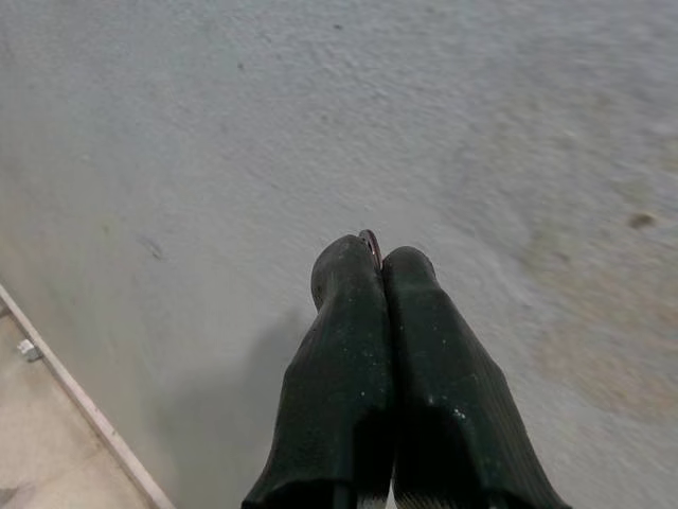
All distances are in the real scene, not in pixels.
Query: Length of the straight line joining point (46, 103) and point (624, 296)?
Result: ~402 millimeters
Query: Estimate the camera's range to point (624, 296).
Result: ~113 millimeters
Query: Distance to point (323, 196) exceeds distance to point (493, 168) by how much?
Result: ~51 millimeters
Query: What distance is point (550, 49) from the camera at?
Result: ~101 millimeters
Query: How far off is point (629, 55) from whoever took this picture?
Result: ~93 millimeters
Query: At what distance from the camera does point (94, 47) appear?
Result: ~251 millimeters
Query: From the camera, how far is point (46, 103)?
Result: ~338 millimeters
